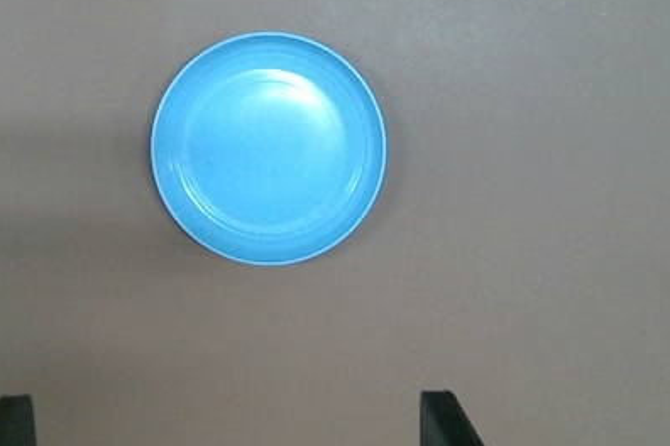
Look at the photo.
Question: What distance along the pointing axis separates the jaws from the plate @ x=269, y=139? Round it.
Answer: Still 41 cm.

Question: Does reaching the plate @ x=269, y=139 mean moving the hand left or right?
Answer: I'm going with right.

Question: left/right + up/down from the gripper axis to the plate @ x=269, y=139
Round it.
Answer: It's 1 cm to the right and 4 cm up in the gripper's frame.

